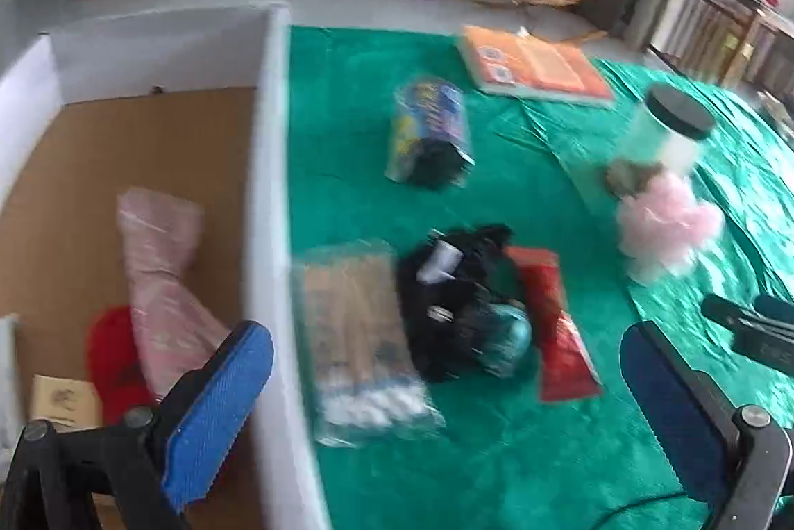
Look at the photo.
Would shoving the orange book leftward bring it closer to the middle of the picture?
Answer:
Yes
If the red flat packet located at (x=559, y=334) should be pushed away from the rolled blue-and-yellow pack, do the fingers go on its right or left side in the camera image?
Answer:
Left
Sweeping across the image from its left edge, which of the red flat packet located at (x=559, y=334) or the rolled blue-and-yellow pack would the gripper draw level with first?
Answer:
The rolled blue-and-yellow pack
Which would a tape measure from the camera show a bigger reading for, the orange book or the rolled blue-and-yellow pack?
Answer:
The orange book
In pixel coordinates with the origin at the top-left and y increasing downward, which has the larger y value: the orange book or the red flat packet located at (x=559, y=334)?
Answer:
The red flat packet
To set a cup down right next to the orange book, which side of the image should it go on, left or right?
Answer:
Right
